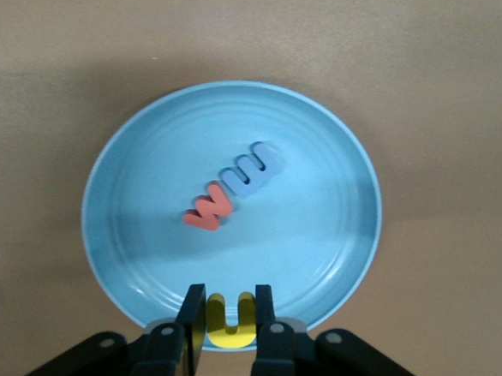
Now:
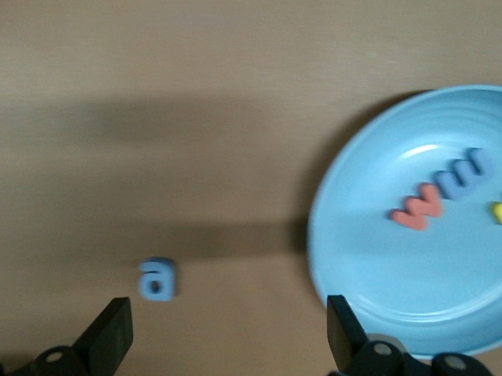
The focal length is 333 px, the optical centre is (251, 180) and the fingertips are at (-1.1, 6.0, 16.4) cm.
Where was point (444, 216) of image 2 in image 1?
[234, 215]
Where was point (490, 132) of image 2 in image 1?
[275, 124]
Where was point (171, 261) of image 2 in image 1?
out of view
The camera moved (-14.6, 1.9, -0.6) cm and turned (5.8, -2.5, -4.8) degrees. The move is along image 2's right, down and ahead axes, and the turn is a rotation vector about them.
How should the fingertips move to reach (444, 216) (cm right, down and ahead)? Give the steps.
Same point in image 1: (234, 215)
Lens distortion: small
With the camera's turn undone = (234, 215) rotated by (-5.8, 2.5, 4.8) degrees = (244, 248)
Parallax in x = 244 - 444 = -200 px
Pixels from centre = 244 - 251 = -7 px
Depth = (focal length × move right - pixels from centre × move ahead) / parallax = (333 × (-14.6) - (-7) × (-0.6)) / (-200) = (-4861.8 - 4.2) / (-200) = -4866 / (-200) = 24.3 cm
Right of the camera = (x - centre x) × depth / focal length = (444 - 251) × 24.3 / 333 = 14.1 cm
Down from the camera = (y - centre y) × depth / focal length = (216 - 180) × 24.3 / 333 = 2.6 cm
From the fingertips = (right, down, depth) - fingertips = (14.1, 2.6, 24.3) - (-1.1, 6.0, 16.4) = (15.2, -3.4, 7.9) cm
Between the fingers? no
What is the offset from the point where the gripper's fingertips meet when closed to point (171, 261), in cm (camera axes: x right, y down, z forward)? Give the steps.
Same point in image 1: out of view, so can't triangulate
Depth by eye ≈ 25.4 cm
Right of the camera = (x - centre x) × depth / focal length = (171 - 251) × 25.4 / 333 = -6.1 cm
Down from the camera = (y - centre y) × depth / focal length = (261 - 180) × 25.4 / 333 = 6.2 cm
From the fingertips = (right, down, depth) - fingertips = (-6.1, 6.2, 25.4) - (-1.1, 6.0, 16.4) = (-5.0, 0.2, 9.0) cm
Between the fingers? no
